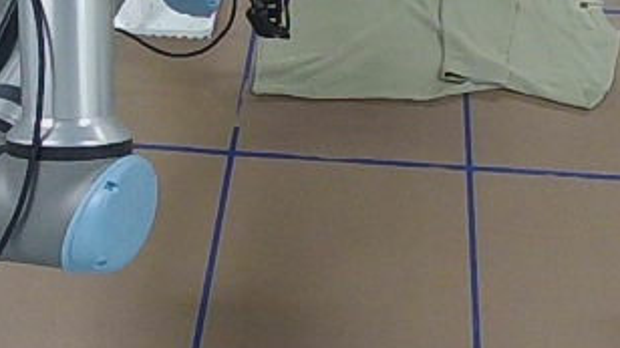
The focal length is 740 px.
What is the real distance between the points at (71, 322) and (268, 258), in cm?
29.9
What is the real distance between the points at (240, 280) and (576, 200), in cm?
55.2
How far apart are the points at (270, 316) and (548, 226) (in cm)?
45.9
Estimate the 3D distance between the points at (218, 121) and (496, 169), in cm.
48.1
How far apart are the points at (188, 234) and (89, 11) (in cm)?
55.0
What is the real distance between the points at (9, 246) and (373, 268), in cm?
56.8
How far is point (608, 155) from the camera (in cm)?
125.6
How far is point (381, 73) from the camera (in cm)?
135.3
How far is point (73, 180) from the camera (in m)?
0.670
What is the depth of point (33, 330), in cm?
106.7
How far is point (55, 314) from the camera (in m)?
1.085
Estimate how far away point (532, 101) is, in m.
1.317
